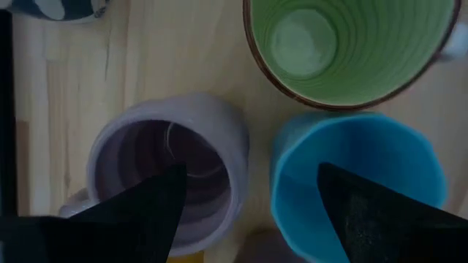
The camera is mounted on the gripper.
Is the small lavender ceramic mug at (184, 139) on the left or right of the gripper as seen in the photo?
left
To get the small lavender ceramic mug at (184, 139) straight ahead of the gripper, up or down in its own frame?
down
